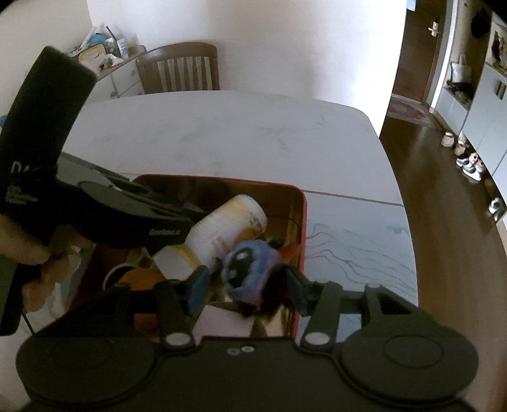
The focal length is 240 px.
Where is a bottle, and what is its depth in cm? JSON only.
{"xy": [238, 221], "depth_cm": 20.8}
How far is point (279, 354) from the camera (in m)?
0.05
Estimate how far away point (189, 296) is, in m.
0.10
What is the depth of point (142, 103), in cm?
50.3
